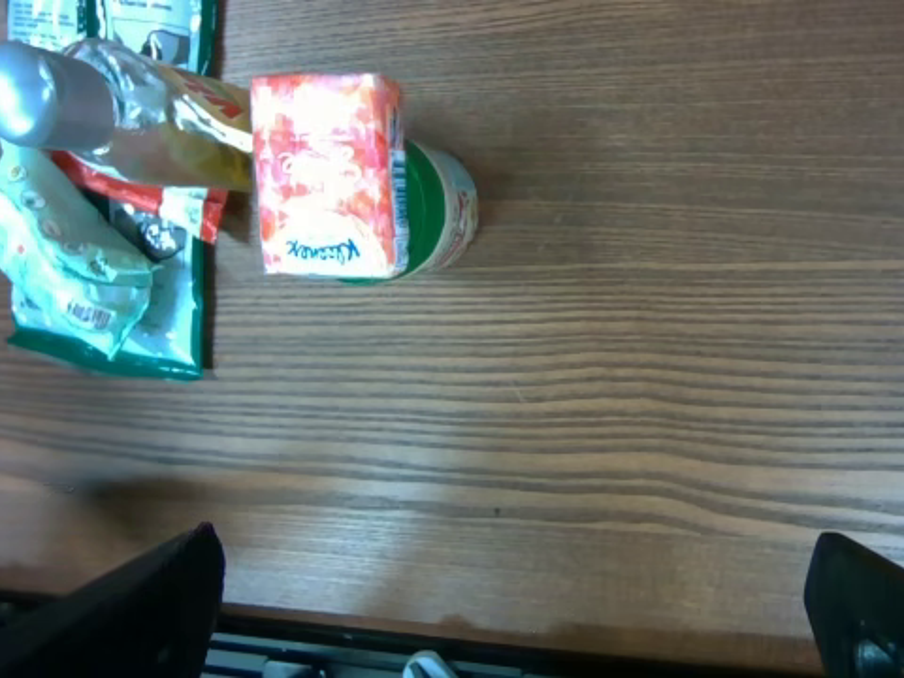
Q1. To stop the bottle at column 145, row 119 from being pushed sideways into the orange Kleenex tissue pack, which side of the bottle at column 145, row 119 should a stopper go on, right or left, as the camera sees it?
A1. right

Q2. If a person has spotted the bottle at column 145, row 119, is looking rightward in the picture the right advice for finding the orange Kleenex tissue pack?
A2. yes

